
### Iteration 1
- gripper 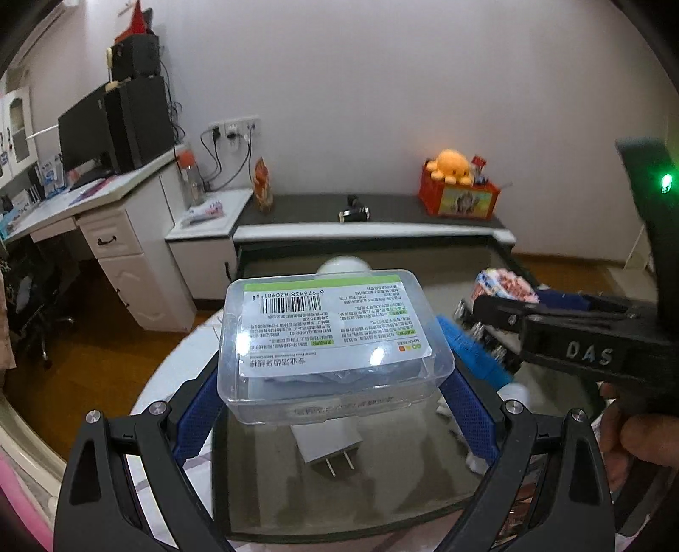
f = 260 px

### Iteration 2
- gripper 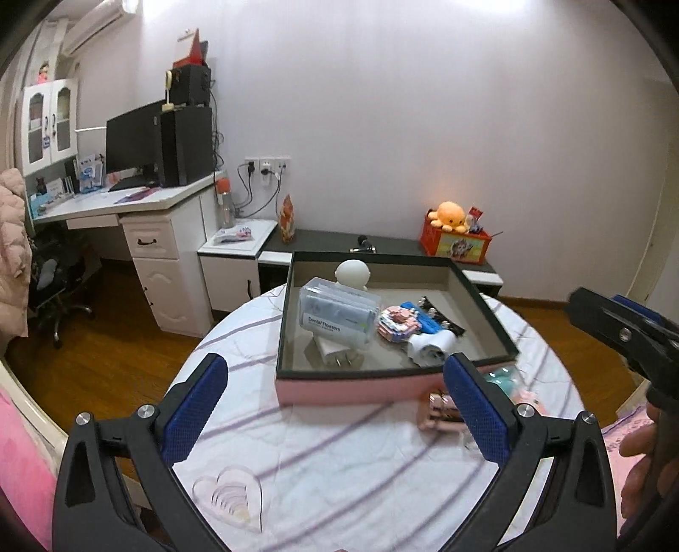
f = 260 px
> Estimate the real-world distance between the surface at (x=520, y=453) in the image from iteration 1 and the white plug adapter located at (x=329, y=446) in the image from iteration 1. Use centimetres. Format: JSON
{"estimate_cm": 12.1}
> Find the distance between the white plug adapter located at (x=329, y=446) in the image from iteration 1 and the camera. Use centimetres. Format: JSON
{"estimate_cm": 13.8}
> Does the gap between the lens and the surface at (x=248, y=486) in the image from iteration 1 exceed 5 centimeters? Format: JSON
{"estimate": true}
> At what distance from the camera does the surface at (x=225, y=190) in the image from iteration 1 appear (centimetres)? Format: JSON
{"estimate_cm": 114.2}
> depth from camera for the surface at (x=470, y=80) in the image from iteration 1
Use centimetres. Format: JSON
{"estimate_cm": 78.8}
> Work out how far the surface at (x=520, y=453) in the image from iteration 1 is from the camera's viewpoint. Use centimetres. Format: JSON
{"estimate_cm": 4.6}
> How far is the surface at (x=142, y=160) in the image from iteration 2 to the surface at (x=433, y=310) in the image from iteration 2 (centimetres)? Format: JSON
{"estimate_cm": 153.4}
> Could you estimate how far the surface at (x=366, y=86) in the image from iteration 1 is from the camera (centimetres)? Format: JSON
{"estimate_cm": 85.9}
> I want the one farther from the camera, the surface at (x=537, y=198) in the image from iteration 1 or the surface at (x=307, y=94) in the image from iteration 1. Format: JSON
{"estimate": "surface at (x=537, y=198) in the image from iteration 1"}
